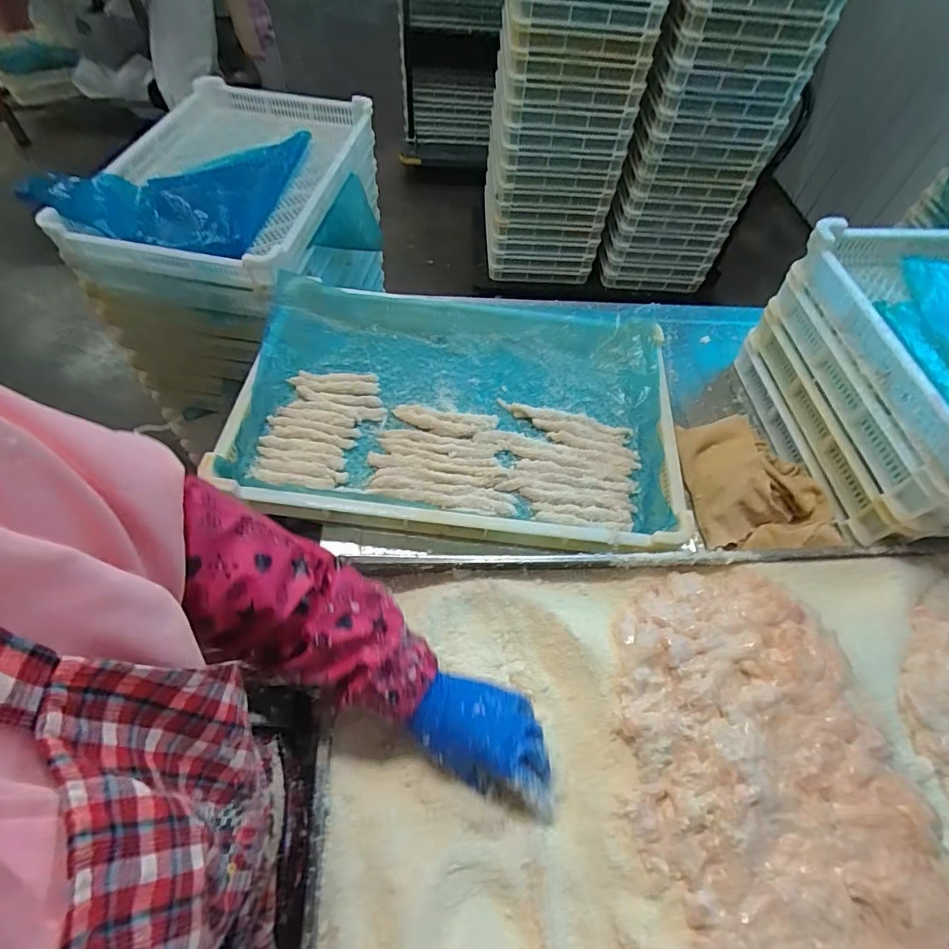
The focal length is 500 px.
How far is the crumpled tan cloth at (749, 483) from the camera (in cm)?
65.1
